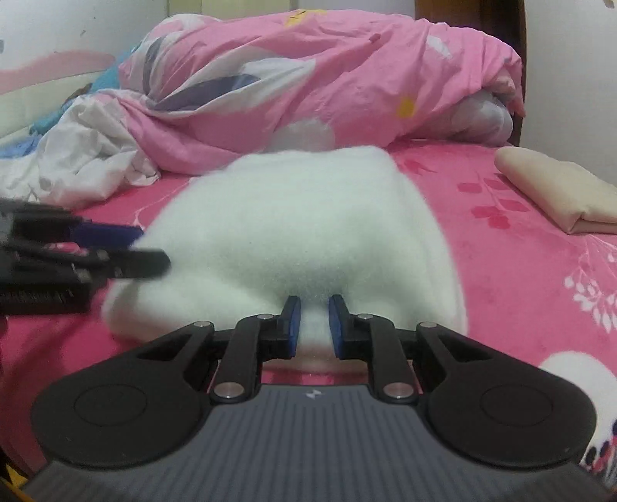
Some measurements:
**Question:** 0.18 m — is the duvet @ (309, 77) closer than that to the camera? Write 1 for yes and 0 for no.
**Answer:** 0

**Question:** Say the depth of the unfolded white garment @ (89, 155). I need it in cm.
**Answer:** 41.7 cm or so.

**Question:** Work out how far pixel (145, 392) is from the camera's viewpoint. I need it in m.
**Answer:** Around 0.049 m.

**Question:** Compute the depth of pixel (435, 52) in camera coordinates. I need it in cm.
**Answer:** I'd say 53.0 cm.

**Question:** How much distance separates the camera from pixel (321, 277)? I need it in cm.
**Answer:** The depth is 14.8 cm.

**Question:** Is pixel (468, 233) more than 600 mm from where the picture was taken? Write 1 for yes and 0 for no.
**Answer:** 0

